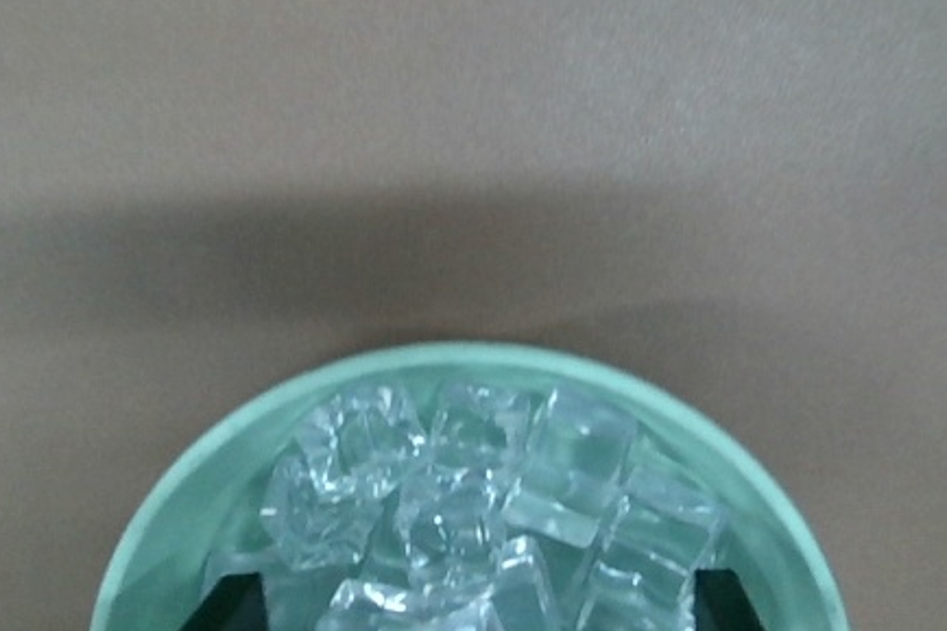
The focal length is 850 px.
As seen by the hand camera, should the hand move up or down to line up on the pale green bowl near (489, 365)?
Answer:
Up
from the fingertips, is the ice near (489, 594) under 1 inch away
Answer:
Yes
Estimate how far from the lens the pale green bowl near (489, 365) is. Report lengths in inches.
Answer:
5.9 inches
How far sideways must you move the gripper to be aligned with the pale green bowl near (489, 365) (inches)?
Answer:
0.1 inches right
